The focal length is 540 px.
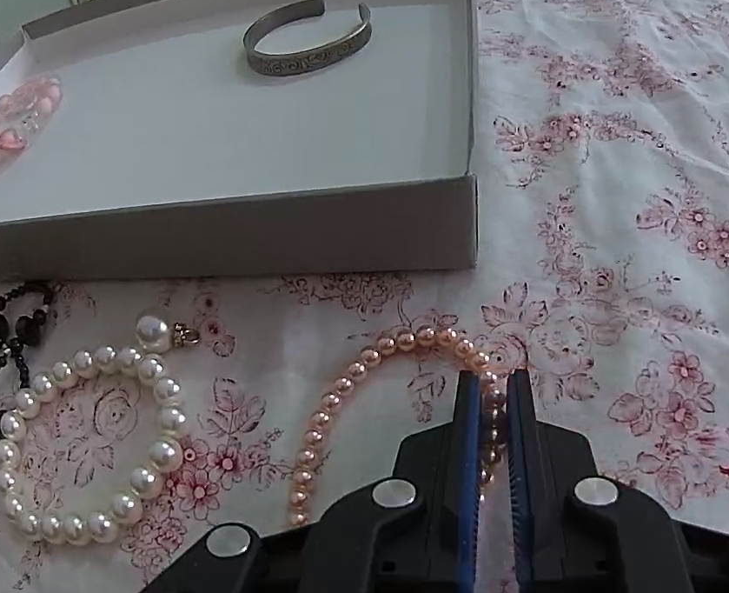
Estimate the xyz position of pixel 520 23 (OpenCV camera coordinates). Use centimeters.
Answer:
(7.1, -13.4, 23.1)

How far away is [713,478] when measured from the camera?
0.101 metres

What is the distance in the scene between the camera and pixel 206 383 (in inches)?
5.68

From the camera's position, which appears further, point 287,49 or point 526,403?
point 287,49

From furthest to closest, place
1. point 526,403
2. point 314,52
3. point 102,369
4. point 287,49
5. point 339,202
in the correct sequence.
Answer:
point 287,49 → point 314,52 → point 102,369 → point 339,202 → point 526,403

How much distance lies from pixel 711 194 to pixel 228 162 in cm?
17.5

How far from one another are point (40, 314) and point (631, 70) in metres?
0.253

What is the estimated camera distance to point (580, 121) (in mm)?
179

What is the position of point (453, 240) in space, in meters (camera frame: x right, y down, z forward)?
(0.023, -0.015, 0.137)

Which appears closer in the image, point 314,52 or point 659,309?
point 659,309

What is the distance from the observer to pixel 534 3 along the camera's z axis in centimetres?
24.2

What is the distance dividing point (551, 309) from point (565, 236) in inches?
1.05

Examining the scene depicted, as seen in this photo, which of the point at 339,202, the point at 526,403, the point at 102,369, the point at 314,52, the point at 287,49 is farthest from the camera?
the point at 287,49

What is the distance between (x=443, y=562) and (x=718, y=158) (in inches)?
6.64

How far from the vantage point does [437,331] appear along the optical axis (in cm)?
13.8

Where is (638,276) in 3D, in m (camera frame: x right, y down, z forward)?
(0.076, -0.005, 0.136)

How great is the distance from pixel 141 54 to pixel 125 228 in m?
0.191

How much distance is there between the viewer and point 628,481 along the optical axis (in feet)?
0.349

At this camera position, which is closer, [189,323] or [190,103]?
[189,323]

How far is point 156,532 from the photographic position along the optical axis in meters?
0.122

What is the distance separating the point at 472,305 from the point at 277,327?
2.15 inches

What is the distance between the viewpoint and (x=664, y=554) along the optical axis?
5.8 cm

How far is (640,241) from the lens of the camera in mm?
143
